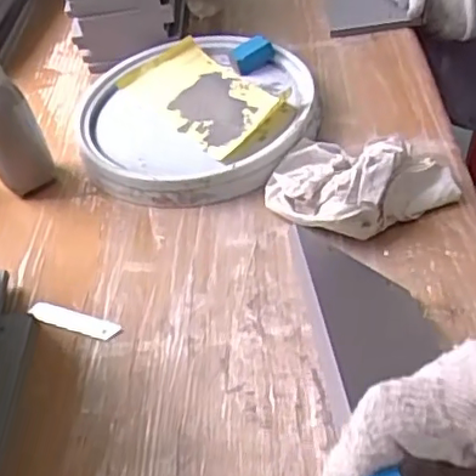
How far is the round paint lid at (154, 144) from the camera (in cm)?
84.8
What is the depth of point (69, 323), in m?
0.659
